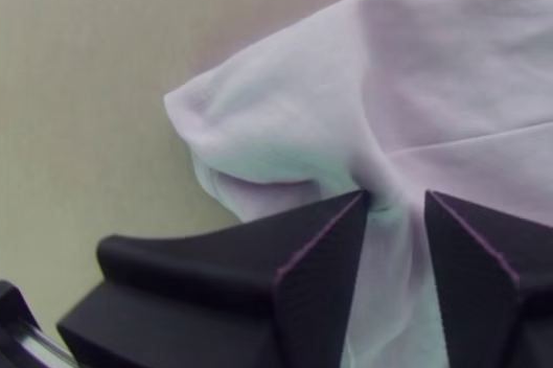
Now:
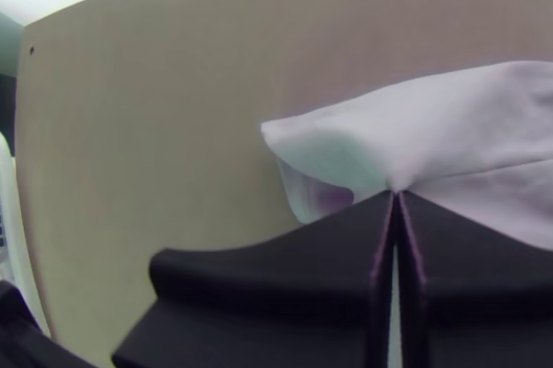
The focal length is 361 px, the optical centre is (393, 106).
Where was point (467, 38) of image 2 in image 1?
out of view
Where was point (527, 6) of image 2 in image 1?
out of view
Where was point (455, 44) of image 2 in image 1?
out of view
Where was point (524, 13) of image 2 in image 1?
out of view
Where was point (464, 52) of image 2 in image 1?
out of view
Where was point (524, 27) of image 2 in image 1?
out of view
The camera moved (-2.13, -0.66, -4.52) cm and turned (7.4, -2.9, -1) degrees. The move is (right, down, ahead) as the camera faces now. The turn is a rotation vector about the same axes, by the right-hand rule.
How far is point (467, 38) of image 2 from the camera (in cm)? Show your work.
Match in image 1: out of view, so can't triangulate
Estimated depth ~ 19.1 cm
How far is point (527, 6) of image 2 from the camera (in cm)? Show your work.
Match in image 1: out of view, so can't triangulate
Estimated depth ~ 19.5 cm
